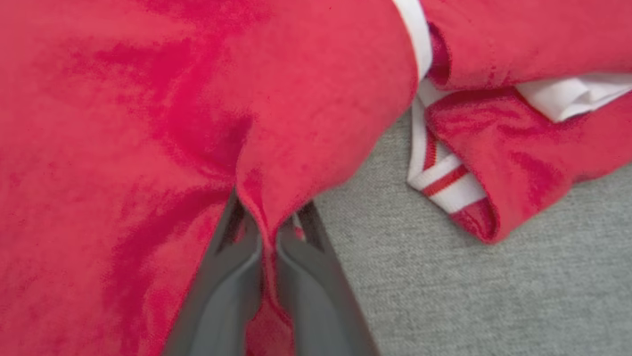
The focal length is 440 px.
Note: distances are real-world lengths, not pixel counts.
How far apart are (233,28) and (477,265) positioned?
0.102 meters

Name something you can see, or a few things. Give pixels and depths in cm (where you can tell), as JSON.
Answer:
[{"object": "cushion", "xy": [575, 331], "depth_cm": 14.0}, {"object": "garment", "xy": [83, 101]}]

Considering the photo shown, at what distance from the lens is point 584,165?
149mm

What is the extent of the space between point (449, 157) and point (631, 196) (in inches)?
2.46

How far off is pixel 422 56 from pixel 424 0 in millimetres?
34

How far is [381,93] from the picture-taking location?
0.352ft

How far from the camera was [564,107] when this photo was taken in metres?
0.144

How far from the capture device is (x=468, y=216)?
0.143 m

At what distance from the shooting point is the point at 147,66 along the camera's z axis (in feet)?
0.369

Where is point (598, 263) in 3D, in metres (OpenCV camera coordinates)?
(0.086, 0.026, 0.148)

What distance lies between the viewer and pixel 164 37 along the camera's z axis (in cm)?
11.3

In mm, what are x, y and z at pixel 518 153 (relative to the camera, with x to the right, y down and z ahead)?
(63, -8, 147)

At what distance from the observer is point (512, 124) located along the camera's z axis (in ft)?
0.479

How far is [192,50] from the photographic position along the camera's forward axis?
0.114 metres

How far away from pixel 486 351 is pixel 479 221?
3.7 cm
